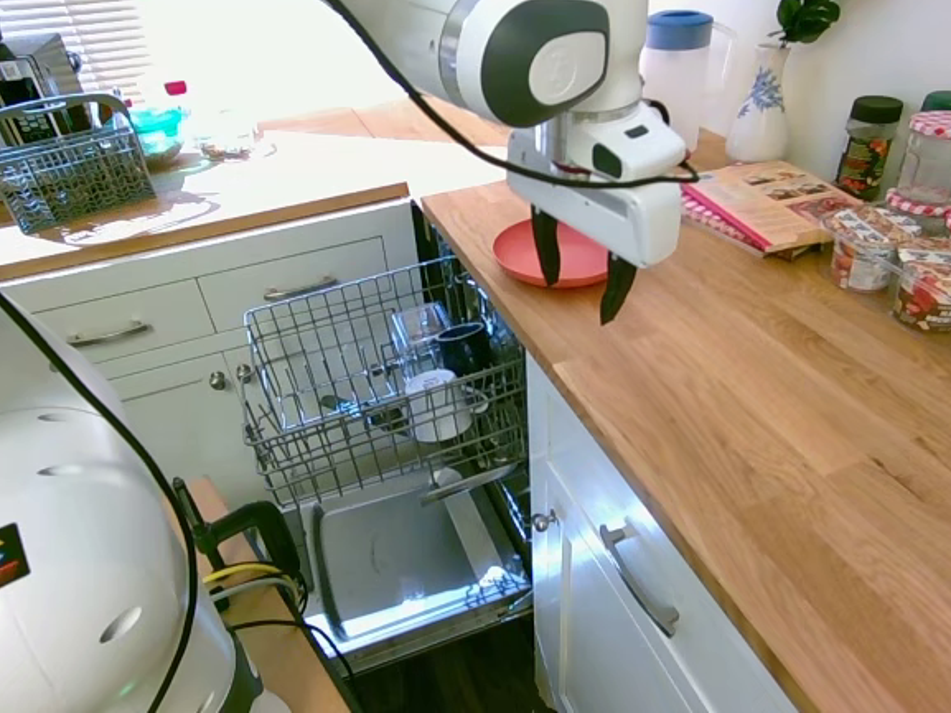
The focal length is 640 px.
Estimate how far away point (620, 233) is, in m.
0.56
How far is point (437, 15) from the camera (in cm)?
45.0
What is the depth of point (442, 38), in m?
0.45
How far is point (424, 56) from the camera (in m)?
0.47
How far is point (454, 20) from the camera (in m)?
0.44
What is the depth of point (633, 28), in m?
0.48
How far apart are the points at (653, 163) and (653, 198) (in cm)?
2.8
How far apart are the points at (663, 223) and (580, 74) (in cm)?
14.6
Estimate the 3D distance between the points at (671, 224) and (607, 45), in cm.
15.8
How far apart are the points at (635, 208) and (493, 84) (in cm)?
16.6
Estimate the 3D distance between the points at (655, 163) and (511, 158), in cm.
18.6
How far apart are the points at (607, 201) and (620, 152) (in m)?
0.06
